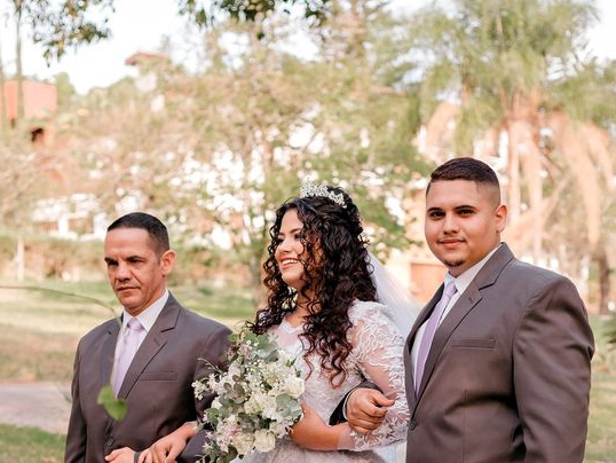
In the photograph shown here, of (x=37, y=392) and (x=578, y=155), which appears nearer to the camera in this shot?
(x=37, y=392)

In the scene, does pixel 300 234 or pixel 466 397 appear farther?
pixel 300 234

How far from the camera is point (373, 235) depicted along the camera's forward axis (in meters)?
17.5

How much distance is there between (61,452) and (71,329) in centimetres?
1169

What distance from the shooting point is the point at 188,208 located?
19.4 meters

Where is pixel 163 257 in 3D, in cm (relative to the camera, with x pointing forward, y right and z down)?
(375, -55, 10)

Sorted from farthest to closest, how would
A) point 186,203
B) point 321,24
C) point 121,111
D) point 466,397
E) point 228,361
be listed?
point 121,111 → point 186,203 → point 321,24 → point 228,361 → point 466,397

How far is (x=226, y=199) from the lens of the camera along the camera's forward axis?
63.6ft

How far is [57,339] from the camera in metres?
19.5

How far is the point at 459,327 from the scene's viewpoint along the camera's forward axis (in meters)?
2.95

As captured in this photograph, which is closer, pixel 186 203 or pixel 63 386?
pixel 63 386

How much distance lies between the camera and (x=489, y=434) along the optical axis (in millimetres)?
2848

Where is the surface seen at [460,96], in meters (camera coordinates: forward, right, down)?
(27.09, 4.23, -3.72)

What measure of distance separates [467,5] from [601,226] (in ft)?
48.6

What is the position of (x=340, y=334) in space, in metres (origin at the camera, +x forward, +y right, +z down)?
(3.61, 0.12, 0.38)

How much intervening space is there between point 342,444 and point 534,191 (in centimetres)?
2623

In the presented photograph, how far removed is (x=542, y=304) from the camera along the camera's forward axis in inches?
110

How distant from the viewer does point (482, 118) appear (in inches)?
1046

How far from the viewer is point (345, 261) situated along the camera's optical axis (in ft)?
12.2

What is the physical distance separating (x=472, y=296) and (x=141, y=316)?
1377 millimetres

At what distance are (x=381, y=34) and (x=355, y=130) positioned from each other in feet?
29.8

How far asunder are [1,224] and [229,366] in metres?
26.5

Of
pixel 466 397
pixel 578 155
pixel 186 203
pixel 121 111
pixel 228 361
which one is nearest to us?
pixel 466 397
